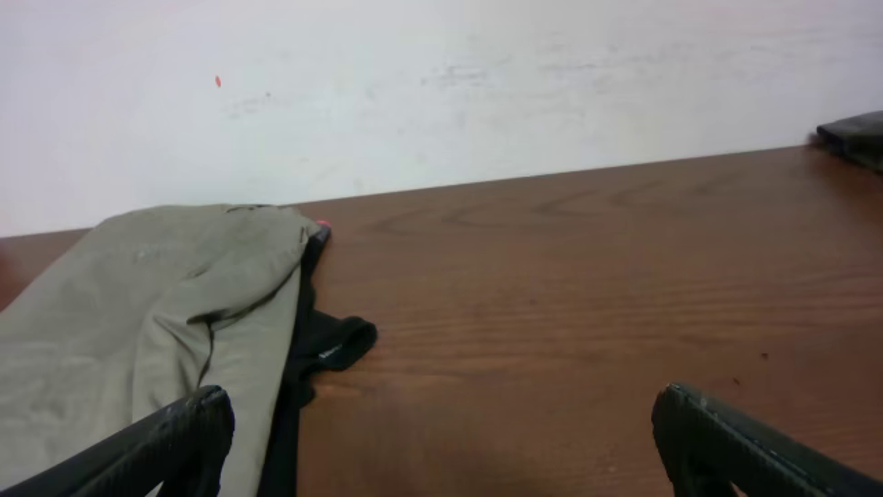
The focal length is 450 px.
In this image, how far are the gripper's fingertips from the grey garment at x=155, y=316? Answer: 28.4 cm
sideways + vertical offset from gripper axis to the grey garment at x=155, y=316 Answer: left: 19.6 cm and down: 10.2 cm
